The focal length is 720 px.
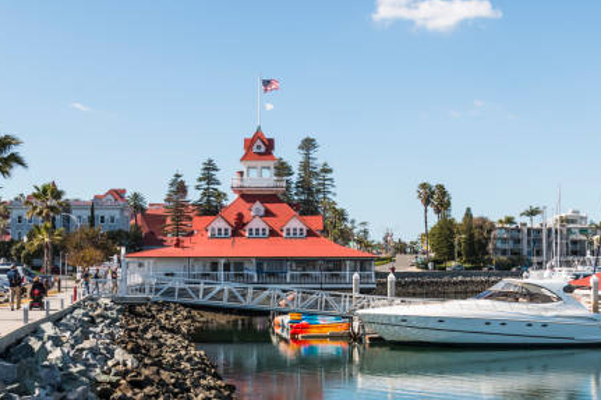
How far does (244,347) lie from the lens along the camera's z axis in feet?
110

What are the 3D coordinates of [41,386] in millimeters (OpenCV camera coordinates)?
(-4325, 3116, 11855)

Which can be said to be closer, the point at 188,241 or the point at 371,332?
the point at 371,332

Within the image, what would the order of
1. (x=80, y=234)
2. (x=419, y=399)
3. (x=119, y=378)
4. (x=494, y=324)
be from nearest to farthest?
(x=119, y=378) → (x=419, y=399) → (x=494, y=324) → (x=80, y=234)

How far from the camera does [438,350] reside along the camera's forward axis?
105ft

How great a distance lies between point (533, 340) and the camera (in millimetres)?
32315

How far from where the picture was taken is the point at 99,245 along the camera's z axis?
2658 inches

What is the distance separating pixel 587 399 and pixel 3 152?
84.7 ft

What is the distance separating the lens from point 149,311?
39.1 m

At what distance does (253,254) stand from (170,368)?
2858cm

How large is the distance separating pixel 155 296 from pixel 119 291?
76.1 inches

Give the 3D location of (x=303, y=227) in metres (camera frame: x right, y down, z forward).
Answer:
(0.19, 2.03, 52.11)

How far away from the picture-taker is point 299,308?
1447 inches

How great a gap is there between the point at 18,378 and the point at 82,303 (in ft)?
70.6

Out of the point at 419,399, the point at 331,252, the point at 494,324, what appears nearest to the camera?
the point at 419,399

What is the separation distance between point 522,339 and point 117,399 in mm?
23544

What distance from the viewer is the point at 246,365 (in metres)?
28.1

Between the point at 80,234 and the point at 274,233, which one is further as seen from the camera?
the point at 80,234

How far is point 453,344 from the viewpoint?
32.2 meters

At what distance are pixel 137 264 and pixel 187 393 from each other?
3306cm

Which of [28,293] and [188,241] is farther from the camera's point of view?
[188,241]

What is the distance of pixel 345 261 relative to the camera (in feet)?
164

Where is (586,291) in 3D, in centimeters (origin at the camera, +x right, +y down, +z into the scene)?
(1594, 515, 4035)
